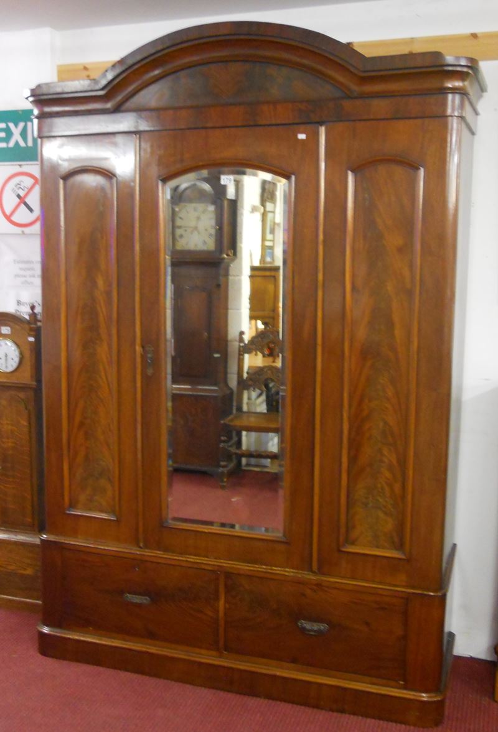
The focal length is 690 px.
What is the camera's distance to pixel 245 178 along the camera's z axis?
2.29m

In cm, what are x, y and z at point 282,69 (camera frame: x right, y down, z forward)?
(11, -93, 219)

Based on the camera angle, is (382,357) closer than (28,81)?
Yes

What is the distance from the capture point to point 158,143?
2.34 metres

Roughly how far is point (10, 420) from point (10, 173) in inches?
43.9

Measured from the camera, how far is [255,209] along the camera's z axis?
230 centimetres

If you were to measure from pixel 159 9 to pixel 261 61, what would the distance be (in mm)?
826

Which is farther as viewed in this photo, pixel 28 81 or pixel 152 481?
pixel 28 81

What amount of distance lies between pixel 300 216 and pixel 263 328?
387mm

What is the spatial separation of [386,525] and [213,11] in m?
2.09

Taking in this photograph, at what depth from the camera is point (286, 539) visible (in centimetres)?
236

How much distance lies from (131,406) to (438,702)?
4.68 feet

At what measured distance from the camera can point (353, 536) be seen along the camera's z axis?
229 centimetres

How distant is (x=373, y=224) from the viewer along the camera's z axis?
2.16 m

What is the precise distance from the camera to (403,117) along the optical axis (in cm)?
210

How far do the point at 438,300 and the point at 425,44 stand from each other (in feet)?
3.54

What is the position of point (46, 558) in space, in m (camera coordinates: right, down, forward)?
(-0.77, 0.74, 2.65)

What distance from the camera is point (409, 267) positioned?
84.3 inches

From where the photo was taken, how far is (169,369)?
244 cm

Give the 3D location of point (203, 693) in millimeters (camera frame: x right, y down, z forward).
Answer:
(-161, 1152, 2441)
